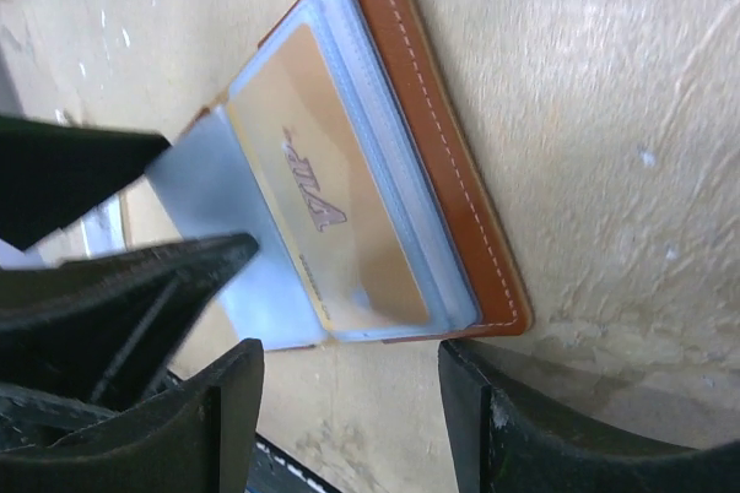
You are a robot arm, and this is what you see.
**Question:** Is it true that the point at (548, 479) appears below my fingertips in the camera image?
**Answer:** yes

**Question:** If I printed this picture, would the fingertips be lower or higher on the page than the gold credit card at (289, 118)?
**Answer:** lower

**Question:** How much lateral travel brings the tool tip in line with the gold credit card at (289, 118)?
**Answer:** 18 mm to the left

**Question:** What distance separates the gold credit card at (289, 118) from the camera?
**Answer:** ~142 mm

